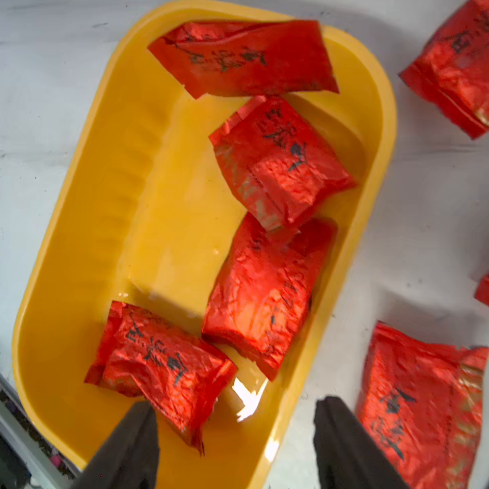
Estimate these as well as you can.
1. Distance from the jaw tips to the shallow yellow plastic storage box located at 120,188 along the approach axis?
0.159m
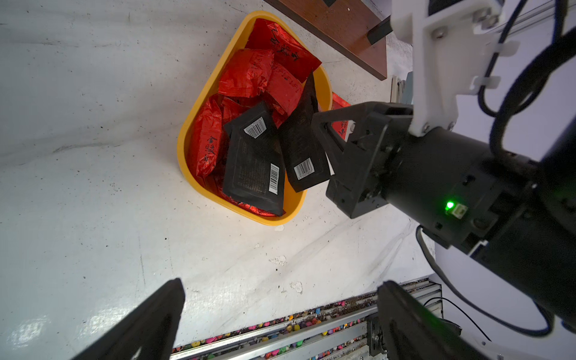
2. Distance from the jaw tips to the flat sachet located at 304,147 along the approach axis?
0.162m
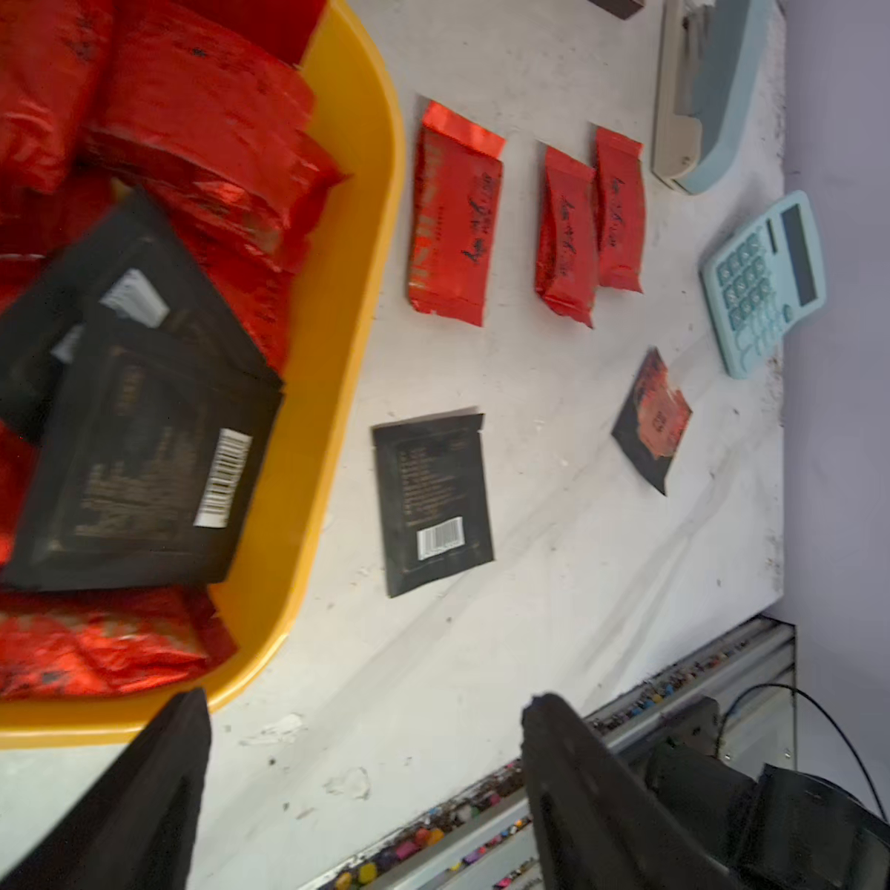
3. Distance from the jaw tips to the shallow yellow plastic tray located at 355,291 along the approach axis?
0.132m
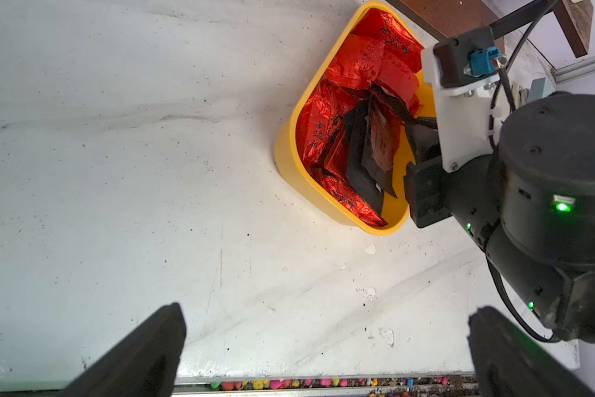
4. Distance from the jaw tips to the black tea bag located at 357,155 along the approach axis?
0.202m
